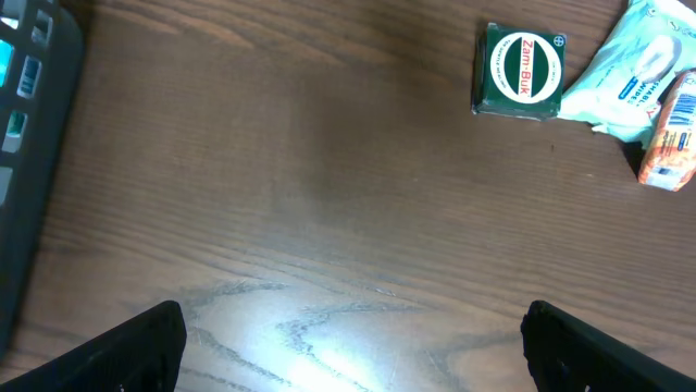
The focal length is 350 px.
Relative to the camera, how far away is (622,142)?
0.291 m

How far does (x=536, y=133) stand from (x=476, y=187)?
68 millimetres

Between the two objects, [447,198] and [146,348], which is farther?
[447,198]

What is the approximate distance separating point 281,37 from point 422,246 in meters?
0.204

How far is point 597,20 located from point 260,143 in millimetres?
302

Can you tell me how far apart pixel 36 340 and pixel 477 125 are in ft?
1.252

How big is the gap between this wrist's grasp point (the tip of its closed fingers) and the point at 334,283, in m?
0.185

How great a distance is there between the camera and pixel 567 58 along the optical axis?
0.964ft

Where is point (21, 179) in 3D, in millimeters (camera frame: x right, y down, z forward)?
(-222, -12, 235)

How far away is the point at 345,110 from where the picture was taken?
285mm

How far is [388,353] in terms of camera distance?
27.5 centimetres

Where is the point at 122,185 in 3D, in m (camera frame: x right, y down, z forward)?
(-0.179, -0.008, 0.275)

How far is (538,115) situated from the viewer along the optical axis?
27.4cm

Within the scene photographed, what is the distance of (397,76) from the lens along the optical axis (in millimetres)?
288

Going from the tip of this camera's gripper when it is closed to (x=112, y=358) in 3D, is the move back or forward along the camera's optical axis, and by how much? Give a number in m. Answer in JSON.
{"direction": "back", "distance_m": 0.023}

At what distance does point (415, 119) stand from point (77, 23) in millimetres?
284

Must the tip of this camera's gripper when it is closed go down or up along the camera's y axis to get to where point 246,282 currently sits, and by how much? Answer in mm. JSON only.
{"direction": "down", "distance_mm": 33}

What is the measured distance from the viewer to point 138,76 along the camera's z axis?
0.922 ft

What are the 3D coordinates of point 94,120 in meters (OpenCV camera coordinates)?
(-0.204, -0.060, 0.278)

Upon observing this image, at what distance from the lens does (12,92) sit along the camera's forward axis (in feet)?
0.696

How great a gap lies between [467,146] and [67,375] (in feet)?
0.907

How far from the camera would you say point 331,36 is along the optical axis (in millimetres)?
289

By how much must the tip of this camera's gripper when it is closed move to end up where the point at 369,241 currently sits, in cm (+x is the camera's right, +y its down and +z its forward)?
(1.6, 0.2, 18.5)
